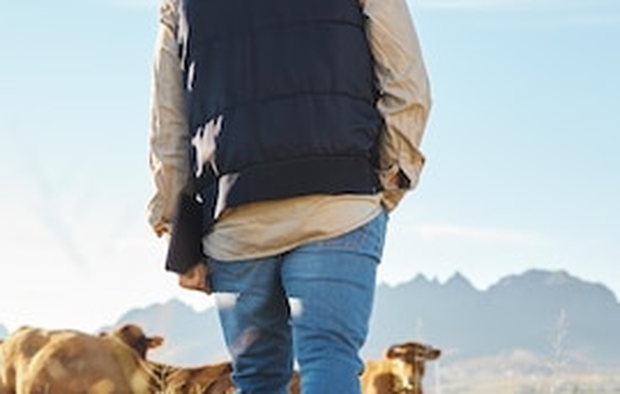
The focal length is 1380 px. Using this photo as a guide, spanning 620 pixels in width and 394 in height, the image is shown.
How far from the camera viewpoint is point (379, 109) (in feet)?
16.6

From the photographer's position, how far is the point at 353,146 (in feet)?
16.2

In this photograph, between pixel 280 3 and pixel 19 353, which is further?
pixel 19 353

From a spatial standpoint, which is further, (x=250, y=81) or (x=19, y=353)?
(x=19, y=353)

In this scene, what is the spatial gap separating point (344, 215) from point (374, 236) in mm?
172

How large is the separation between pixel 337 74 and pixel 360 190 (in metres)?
0.42

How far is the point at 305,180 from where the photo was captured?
487cm

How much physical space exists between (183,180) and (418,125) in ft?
3.14

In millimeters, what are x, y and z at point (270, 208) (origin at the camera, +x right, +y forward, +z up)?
(-142, 4983, -42)

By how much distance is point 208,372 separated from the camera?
18792mm

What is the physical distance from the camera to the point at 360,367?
4.96 metres

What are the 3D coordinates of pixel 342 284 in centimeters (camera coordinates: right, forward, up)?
(12, 492, -31)

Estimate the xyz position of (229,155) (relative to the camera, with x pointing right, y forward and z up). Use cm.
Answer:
(-29, 499, 15)

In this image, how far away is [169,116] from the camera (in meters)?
5.42

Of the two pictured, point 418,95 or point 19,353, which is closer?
point 418,95

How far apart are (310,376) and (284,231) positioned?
20.8 inches

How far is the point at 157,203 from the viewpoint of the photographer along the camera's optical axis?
5361mm

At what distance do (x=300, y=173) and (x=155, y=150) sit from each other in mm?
782

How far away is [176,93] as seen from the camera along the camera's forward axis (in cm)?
544

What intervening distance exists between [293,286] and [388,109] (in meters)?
0.73

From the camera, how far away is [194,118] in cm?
524
